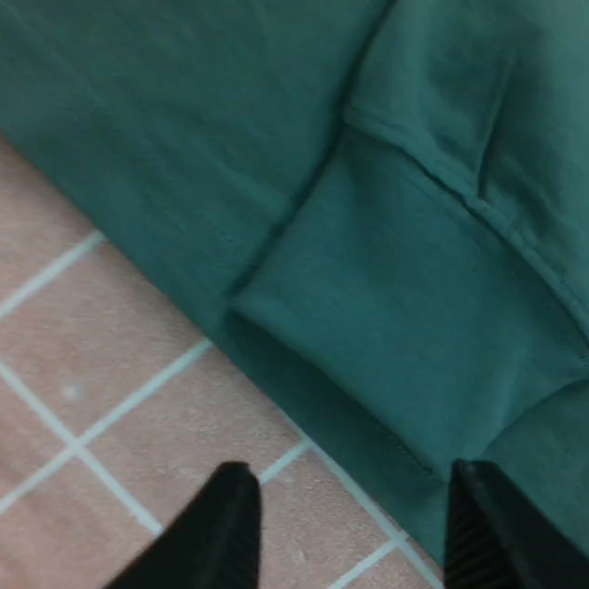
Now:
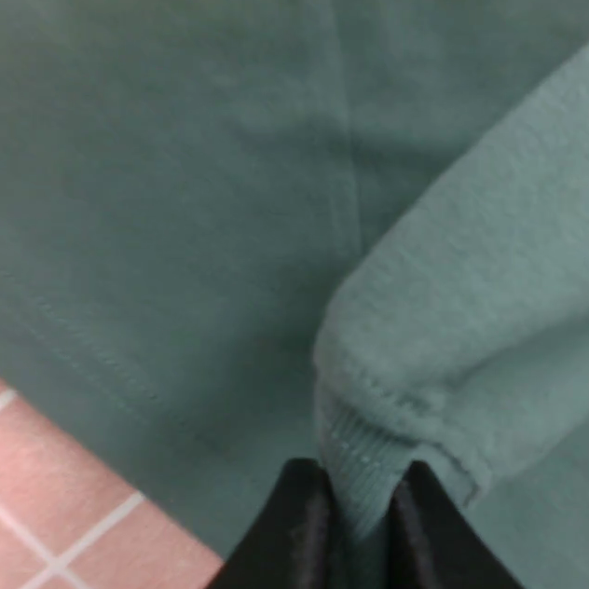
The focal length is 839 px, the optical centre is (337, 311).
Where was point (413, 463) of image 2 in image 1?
on the gripper
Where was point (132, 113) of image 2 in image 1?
out of view
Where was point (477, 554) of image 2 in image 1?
on the gripper
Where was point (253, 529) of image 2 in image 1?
on the gripper
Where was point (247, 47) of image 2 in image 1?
out of view
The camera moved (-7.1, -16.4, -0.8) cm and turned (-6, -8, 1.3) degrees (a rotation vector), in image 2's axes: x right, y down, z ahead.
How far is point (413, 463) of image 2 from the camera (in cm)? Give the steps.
Match in image 1: it moves with the camera, so can't triangulate
Depth ≈ 11.3 cm
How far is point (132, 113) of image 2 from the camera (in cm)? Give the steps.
Match in image 1: out of view, so can't triangulate
Depth ≈ 17.7 cm
